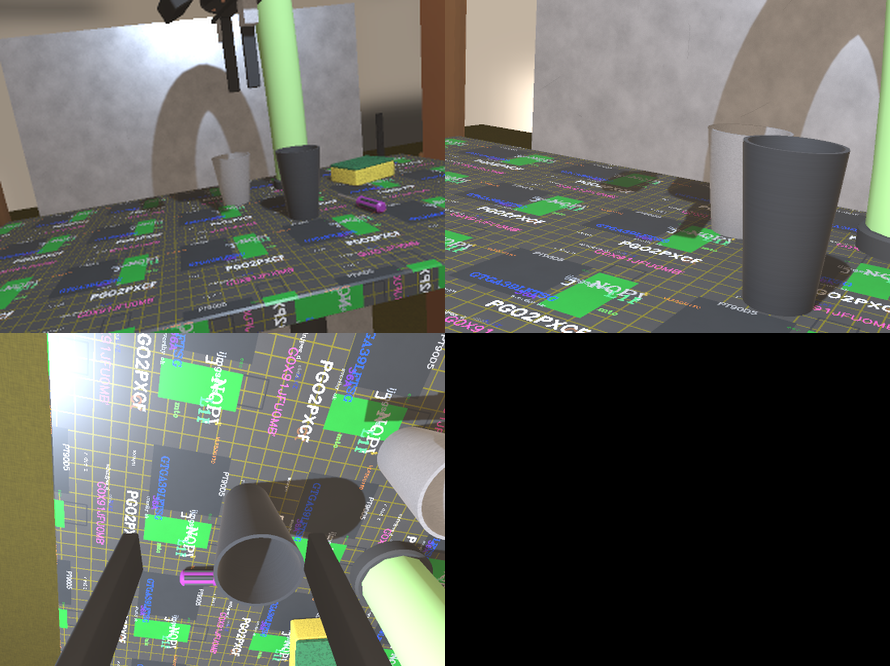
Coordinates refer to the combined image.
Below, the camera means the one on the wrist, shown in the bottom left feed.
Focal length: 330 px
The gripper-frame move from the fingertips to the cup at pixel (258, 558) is 3.3 cm to the right, 11.8 cm down and 15.2 cm forward.
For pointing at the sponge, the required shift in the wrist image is down.
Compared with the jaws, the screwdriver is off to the left.
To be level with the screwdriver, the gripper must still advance 19.5 cm.
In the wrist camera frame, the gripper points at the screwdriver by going down.
